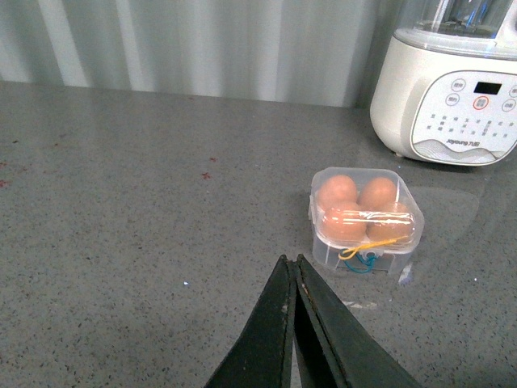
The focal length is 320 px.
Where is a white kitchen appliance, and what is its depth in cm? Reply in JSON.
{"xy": [444, 108], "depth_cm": 43.4}
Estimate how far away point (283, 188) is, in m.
0.429
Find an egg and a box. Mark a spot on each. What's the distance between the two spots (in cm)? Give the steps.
Egg: pixel (338, 189), depth ≈ 33.1 cm
Box: pixel (363, 209), depth ≈ 30.9 cm
Gap across the image ≈ 2.8 cm
Depth gap = 33.1 - 30.9 = 2.2 cm
Total distance = √(gap across the image² + depth gap²) = √(2.8² + 2.2²) = 3.6 cm
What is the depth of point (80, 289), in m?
0.278
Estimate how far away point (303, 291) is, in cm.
8.0
